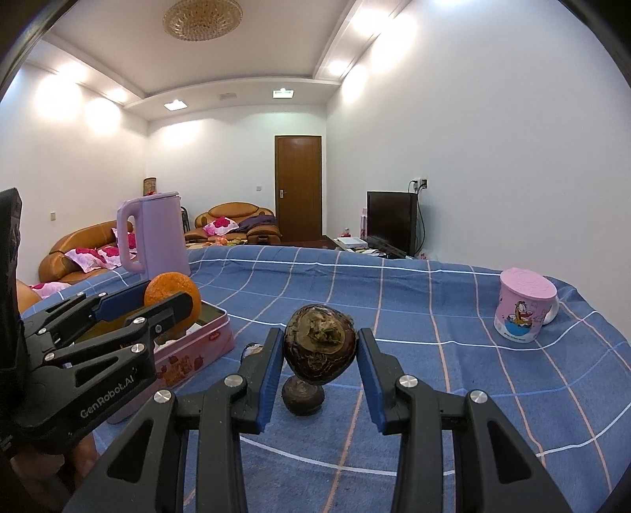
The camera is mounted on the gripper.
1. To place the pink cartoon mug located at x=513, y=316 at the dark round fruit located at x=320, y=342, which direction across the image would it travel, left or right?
left
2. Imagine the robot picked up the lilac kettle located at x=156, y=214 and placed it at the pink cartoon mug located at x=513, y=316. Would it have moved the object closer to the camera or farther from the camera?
closer
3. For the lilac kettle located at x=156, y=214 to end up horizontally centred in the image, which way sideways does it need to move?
right
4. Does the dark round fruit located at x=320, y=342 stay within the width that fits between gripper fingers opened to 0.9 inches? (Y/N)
N
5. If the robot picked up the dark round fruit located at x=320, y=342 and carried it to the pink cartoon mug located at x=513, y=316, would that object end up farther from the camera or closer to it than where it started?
farther
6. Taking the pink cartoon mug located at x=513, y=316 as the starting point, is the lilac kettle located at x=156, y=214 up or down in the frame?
up
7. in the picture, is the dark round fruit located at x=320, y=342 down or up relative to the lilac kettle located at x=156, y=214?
down
